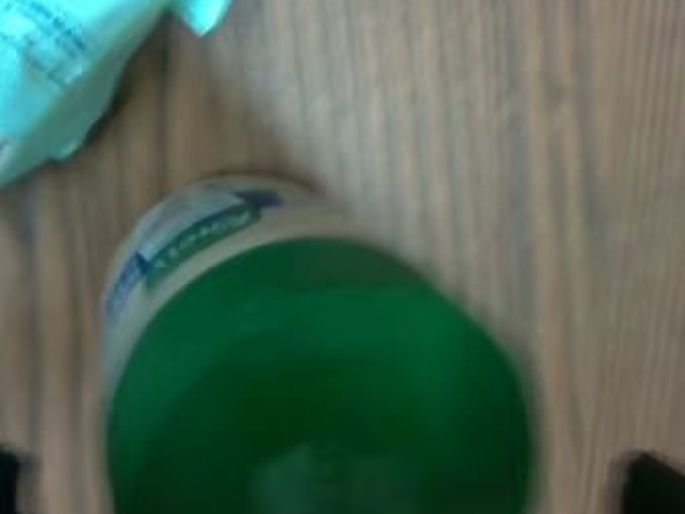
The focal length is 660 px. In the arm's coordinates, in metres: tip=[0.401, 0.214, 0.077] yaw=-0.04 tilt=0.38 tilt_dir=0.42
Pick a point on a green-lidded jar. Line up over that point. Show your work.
Green-lidded jar: pixel (323, 437)
Spot straight below the gripper: (335, 482)
Offset right in the picture ≈ -0.003 m
Offset up in the picture ≈ 0.010 m
Picture right, in the arm's axes = (cos(yaw), sin(yaw)) = (cos(-0.04), sin(-0.04)) = (0.999, -0.040)
Picture up, in the arm's axes = (-sin(yaw), cos(yaw)) = (0.040, 0.999)
Move = offset right × picture right + offset up × picture up = -0.003 × (0.999, -0.040) + 0.010 × (0.040, 0.999) = (-0.003, 0.010) m
Goal = tip + move = (0.401, 0.214) + (-0.003, 0.010) = (0.398, 0.224) m
Distance to move = √((-0.003)² + 0.010²) = 0.010 m
Lined up to begin with (within 0.02 m)? 0.010 < 0.02, so yes
